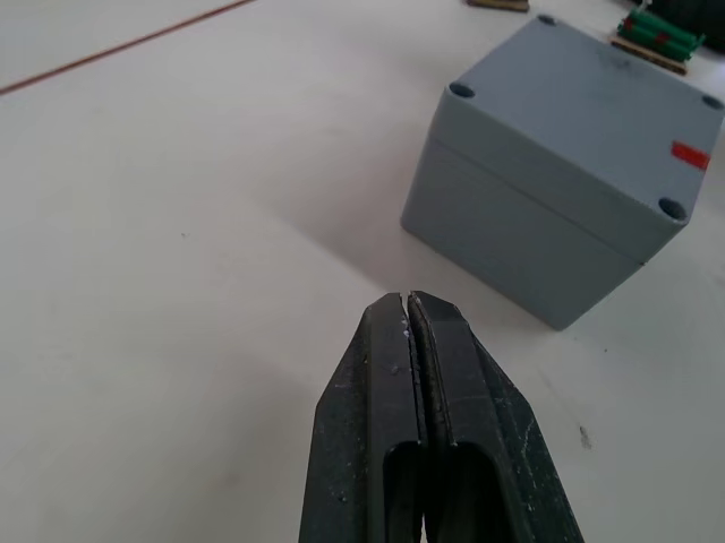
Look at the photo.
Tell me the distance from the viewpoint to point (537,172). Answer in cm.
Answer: 11.9 centimeters.
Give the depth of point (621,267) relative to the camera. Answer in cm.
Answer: 12.3 centimeters.
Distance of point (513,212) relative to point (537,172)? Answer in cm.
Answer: 1.5 centimeters.
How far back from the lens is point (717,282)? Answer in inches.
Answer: 6.9 inches.
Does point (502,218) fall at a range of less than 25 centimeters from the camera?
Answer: Yes.
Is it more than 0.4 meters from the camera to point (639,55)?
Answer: No.
